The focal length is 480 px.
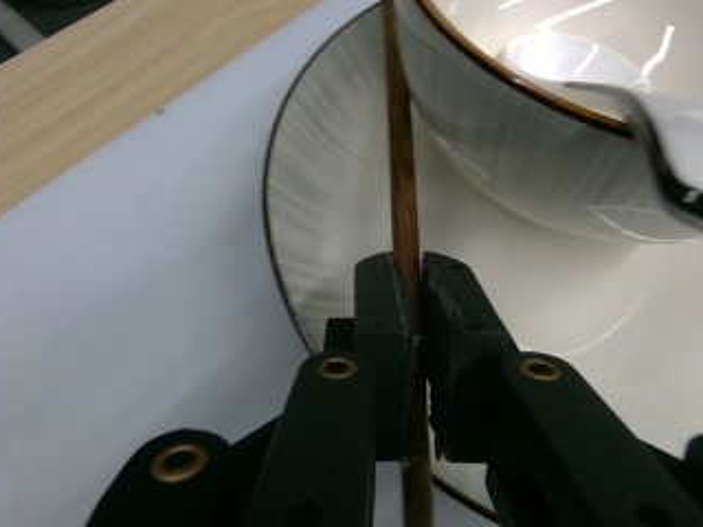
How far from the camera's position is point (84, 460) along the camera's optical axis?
12.6 cm

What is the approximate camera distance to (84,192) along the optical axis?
0.162 metres

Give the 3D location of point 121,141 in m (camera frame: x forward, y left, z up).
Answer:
(0.170, 0.081, 0.043)

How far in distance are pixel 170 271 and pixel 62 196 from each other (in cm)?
4.9

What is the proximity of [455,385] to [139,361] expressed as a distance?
99mm

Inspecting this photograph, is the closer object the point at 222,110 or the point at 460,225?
the point at 460,225

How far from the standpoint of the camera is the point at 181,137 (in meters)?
0.171

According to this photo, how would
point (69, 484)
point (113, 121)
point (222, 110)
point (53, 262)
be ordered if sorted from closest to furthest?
1. point (69, 484)
2. point (53, 262)
3. point (222, 110)
4. point (113, 121)

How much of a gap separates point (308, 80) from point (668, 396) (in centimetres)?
13.4

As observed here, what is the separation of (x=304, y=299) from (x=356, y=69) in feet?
0.266

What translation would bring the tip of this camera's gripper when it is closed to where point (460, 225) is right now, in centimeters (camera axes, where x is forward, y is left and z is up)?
(3.4, -2.0, 1.9)

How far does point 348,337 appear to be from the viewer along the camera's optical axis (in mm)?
86

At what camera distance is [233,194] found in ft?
0.527

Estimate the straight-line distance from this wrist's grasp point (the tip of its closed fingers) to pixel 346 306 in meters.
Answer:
0.017

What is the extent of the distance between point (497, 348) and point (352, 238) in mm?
72

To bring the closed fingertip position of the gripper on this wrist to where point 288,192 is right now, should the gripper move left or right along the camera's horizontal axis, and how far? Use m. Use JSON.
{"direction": "left", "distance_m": 0.030}

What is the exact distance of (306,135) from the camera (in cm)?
13.8

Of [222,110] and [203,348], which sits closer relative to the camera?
[203,348]

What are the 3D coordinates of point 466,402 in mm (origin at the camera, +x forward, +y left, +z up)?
(76, -19, -22)

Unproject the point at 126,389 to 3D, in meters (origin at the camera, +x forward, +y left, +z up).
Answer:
(0.134, 0.062, -0.035)

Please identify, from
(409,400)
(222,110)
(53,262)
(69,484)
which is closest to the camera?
(409,400)

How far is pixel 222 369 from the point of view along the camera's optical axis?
0.445ft

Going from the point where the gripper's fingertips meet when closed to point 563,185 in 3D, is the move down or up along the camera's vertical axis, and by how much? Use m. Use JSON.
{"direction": "up", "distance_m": 0.023}

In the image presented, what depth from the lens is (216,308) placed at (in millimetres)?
144

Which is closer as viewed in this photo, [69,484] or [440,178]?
[69,484]

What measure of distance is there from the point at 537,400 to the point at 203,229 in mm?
121

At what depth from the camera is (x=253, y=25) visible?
225mm
